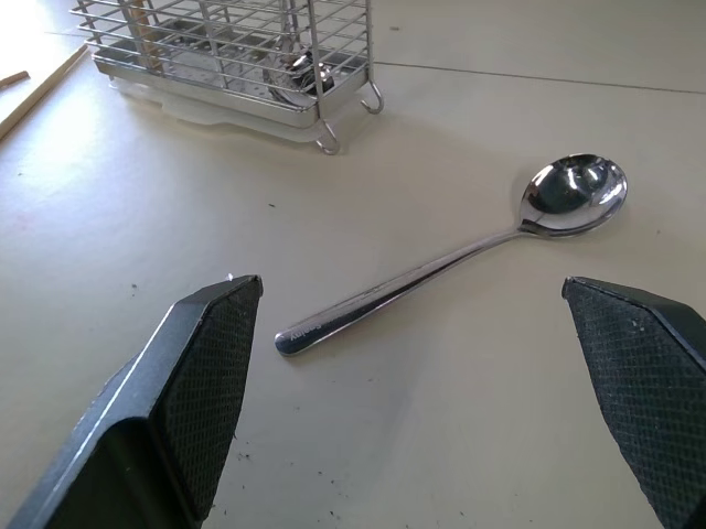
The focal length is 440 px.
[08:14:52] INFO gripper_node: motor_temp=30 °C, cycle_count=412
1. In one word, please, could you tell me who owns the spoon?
Unknown
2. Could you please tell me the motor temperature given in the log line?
The motor temperature is 30 °C.
3. Point <198, 74> vs the metal spoon at <463, 256>: is the first one farther from the camera? (yes/no)
yes
4. Depth estimate for point <468, 449>, please. (Unit: inches)
5.3
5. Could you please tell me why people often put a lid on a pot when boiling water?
A lid traps heat and steam, so the water boils faster.
6. Find the distance between point <46, 213> and the camera. (Unit: inches)
9.4
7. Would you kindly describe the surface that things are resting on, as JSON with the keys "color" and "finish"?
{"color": "off-white", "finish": "smooth"}
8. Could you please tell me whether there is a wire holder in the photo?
Yes, there is.
